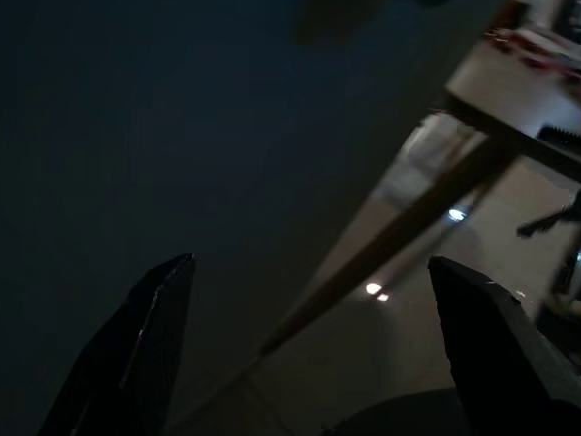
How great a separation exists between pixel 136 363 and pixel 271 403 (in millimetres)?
855

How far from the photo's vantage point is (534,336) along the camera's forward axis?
0.07 metres

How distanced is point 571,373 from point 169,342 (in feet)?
0.25

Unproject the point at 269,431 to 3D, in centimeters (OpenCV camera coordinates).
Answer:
(-4.3, 44.2, 81.1)

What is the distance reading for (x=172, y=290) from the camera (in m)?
0.09

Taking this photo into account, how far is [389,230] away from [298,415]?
1.513ft

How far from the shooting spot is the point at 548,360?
6.8cm

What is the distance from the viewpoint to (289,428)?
826 mm

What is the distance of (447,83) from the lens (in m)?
0.48

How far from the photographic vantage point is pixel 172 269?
0.09m

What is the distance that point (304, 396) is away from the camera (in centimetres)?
87.2

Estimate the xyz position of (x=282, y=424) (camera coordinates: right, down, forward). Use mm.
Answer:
(-17, 435, 825)

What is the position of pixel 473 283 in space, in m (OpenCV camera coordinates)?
(0.041, 0.015, 0.089)

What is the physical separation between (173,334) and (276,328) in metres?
0.77

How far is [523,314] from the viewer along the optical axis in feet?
0.26

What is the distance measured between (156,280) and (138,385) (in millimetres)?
24

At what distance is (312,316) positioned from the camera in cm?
83.5
